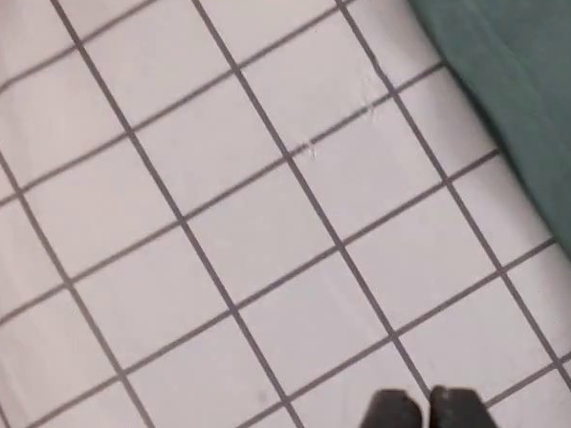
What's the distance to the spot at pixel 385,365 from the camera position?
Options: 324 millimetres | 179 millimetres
324 millimetres
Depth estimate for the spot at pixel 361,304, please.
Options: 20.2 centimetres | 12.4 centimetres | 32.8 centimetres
32.8 centimetres
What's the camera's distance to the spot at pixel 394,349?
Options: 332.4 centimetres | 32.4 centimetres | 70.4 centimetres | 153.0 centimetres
32.4 centimetres
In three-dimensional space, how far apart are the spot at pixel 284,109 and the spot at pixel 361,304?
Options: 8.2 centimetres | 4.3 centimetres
8.2 centimetres
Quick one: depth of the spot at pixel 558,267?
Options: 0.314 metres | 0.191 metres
0.314 metres
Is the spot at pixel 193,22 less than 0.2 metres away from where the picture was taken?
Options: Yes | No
No
